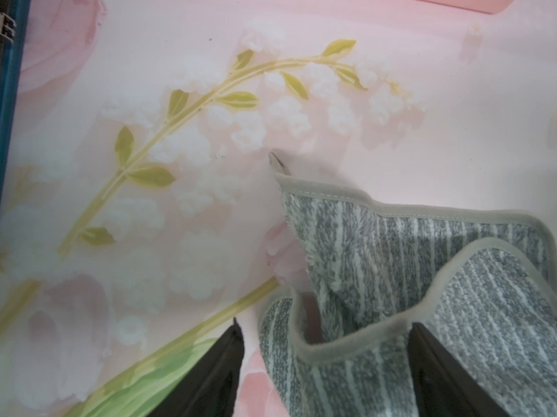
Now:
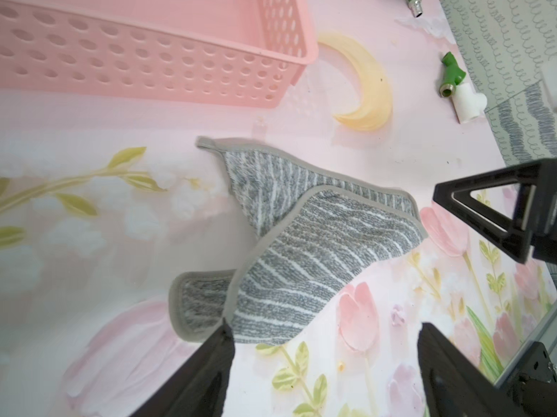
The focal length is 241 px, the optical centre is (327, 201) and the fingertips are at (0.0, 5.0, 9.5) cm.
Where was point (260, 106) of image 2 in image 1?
[481, 8]
